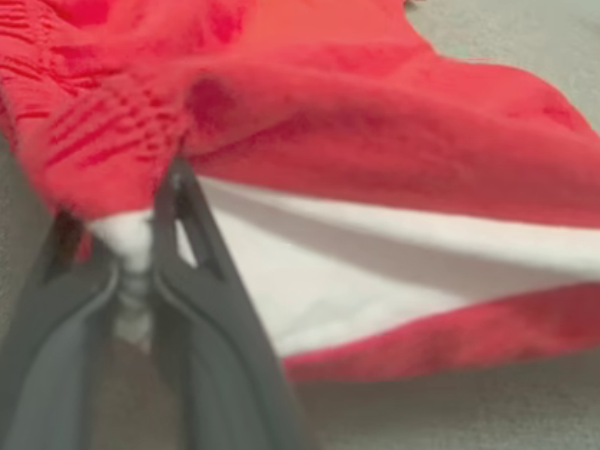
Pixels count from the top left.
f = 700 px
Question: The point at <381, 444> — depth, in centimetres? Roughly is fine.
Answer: 21 centimetres.

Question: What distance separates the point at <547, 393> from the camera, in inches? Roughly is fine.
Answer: 10 inches.

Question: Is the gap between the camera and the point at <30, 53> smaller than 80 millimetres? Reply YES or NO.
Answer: NO.

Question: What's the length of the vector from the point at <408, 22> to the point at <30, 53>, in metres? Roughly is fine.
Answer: 0.26 metres.

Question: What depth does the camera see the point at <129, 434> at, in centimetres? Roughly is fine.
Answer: 17 centimetres.

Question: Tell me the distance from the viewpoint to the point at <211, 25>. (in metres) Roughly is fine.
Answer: 0.23 metres.

